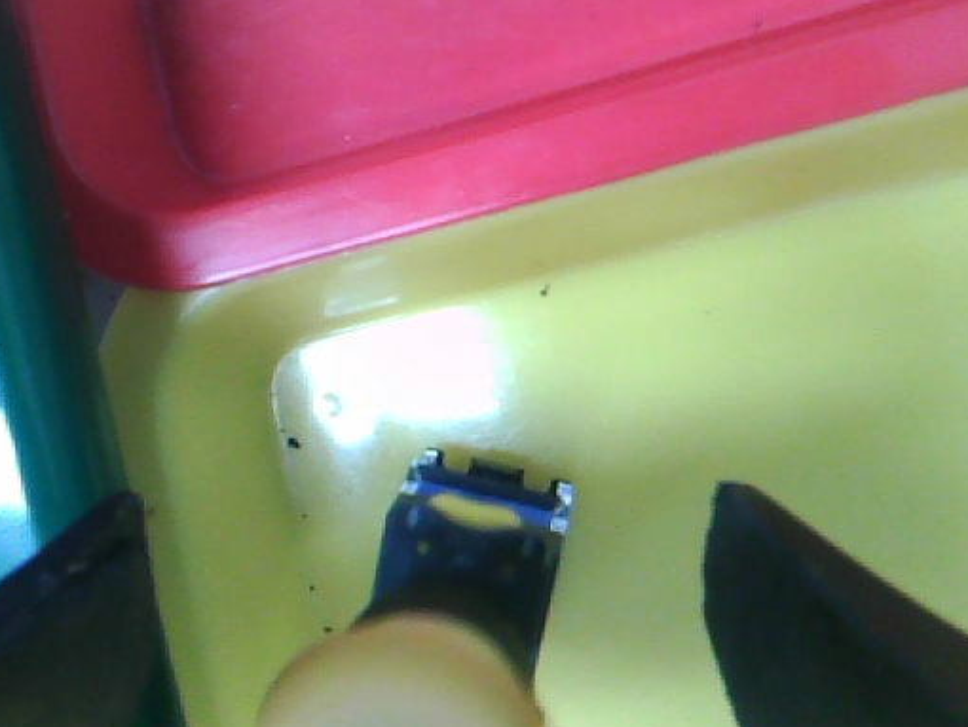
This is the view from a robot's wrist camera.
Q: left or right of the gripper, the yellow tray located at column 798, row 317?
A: My answer: right.
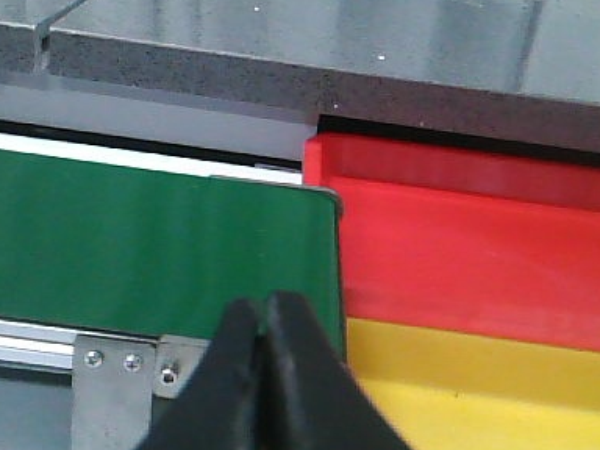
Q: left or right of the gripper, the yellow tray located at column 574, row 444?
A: My answer: right.
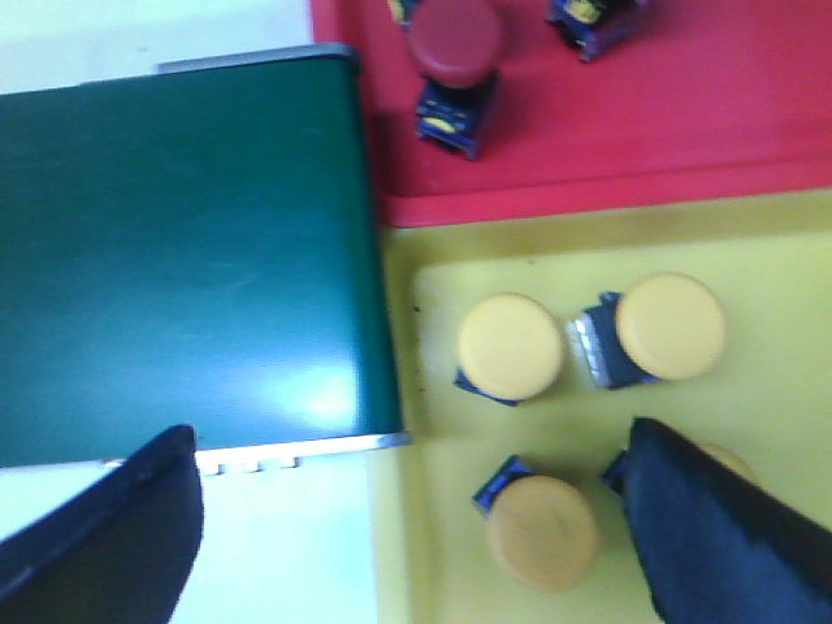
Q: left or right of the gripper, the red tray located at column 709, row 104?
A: My answer: right.
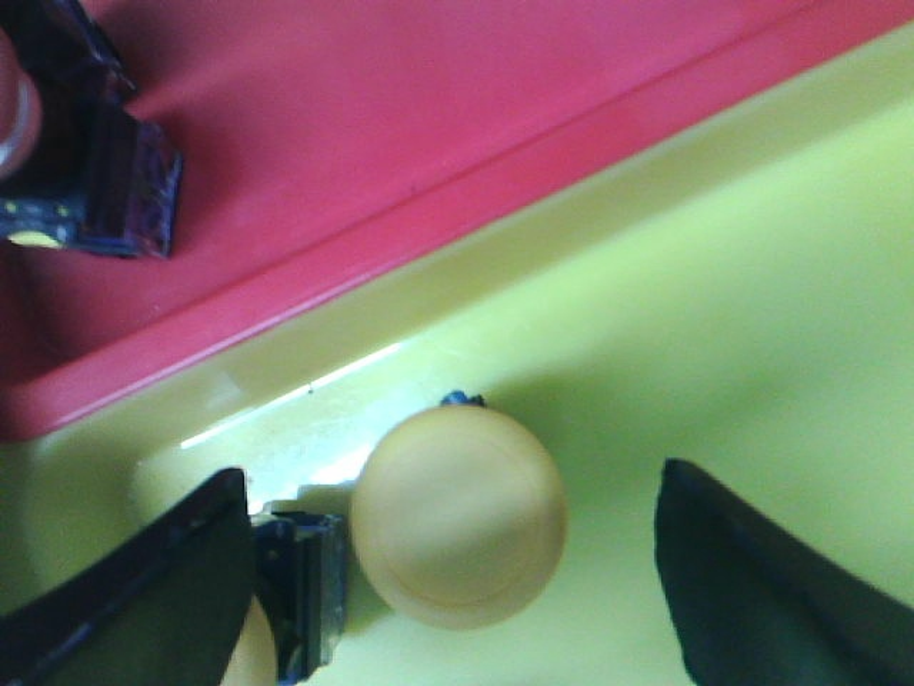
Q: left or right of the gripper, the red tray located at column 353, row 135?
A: My answer: left.
